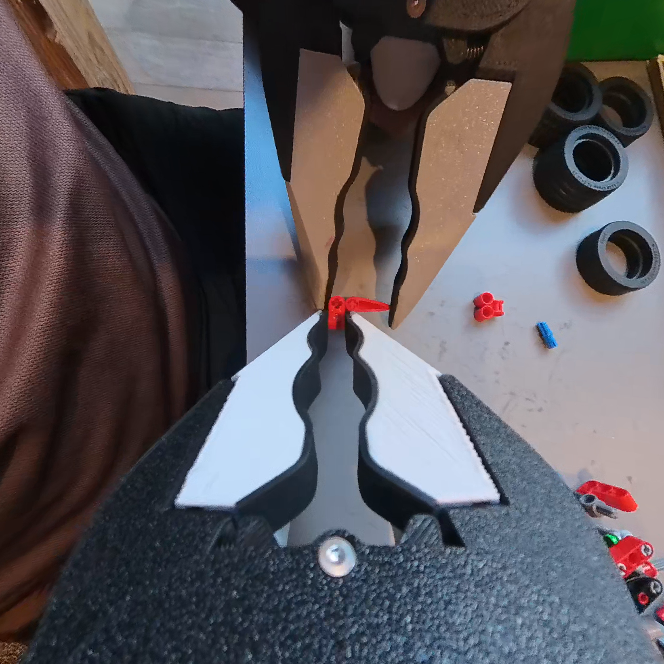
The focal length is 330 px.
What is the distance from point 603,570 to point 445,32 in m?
0.142

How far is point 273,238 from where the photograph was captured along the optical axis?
0.180 m

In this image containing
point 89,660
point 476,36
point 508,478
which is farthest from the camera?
point 476,36

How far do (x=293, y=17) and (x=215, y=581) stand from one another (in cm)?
15.0

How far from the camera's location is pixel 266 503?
6.4 centimetres

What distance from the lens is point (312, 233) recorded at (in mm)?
141

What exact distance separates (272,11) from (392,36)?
3.9cm

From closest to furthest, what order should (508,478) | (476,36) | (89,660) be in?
(89,660)
(508,478)
(476,36)

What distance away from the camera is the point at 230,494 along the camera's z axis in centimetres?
6.3

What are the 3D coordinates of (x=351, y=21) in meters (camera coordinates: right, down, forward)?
(0.006, -0.100, 0.111)

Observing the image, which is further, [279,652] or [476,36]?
[476,36]

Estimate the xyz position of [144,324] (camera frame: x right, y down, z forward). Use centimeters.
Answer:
(-10.4, -0.3, 18.2)

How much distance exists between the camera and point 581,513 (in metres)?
0.059

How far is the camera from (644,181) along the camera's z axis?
218 mm

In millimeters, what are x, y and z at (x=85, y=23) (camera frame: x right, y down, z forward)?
(-476, -589, 673)

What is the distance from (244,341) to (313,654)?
0.247m

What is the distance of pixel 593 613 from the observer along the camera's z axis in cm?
4.6

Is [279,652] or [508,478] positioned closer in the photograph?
[279,652]

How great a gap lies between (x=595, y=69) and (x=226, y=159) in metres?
0.290

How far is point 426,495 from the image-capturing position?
62mm

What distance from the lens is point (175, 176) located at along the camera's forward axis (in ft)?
0.948

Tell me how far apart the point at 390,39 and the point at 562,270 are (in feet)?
0.515
